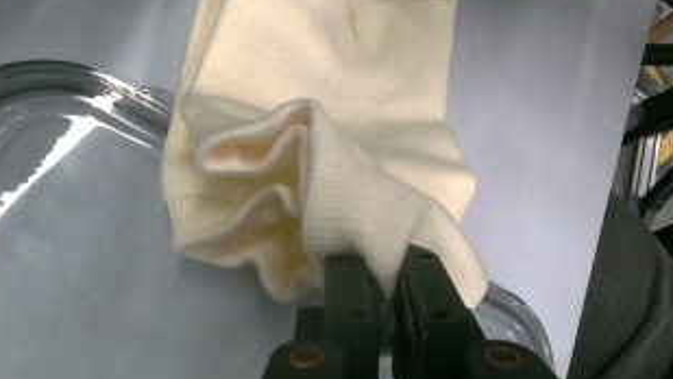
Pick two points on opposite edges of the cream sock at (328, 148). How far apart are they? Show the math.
Actual span: about 9.1 cm
Endpoints: (166, 148), (458, 148)
Span in pixels = 458 - 166 = 292 px
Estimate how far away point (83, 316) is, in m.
0.12
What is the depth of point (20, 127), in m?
0.12
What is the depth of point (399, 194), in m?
0.10
